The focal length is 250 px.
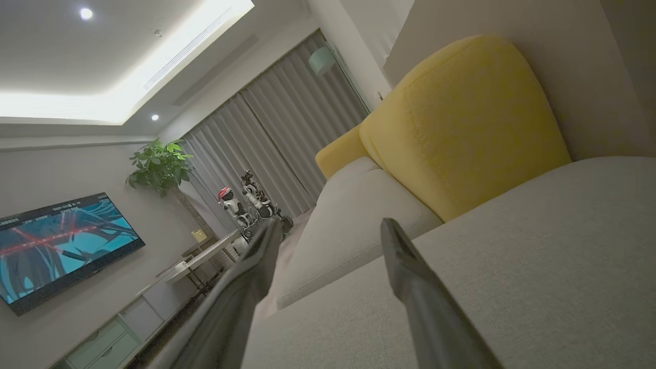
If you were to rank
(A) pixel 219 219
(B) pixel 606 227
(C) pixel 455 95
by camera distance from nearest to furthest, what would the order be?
(B) pixel 606 227
(C) pixel 455 95
(A) pixel 219 219

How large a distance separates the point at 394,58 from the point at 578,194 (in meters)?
1.34

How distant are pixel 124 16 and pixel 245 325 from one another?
3177 mm

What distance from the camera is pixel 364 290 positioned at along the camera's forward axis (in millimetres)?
455

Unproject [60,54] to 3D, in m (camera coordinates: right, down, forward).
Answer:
(-2.284, -1.289, 2.016)

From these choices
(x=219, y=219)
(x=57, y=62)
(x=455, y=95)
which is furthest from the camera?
(x=219, y=219)

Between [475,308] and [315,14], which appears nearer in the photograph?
[475,308]

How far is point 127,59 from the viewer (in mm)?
2569

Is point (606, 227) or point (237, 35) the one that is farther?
point (237, 35)

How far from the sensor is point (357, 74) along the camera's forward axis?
8.709 feet

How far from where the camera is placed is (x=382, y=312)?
374mm

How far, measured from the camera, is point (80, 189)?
98.68 inches

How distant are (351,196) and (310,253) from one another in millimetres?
481

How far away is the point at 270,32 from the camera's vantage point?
336.9 cm

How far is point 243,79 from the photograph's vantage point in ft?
11.88

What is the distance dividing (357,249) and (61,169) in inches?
129.48

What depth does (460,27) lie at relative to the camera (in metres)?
0.72

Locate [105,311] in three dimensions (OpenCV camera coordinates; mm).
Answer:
(-1981, 944, 2175)

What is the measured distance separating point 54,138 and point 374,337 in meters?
3.75

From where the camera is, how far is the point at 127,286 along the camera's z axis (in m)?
2.44

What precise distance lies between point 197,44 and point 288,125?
1.45 m

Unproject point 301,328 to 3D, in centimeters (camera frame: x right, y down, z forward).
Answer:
(-5.0, 22.8, 46.7)

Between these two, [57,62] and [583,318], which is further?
[57,62]
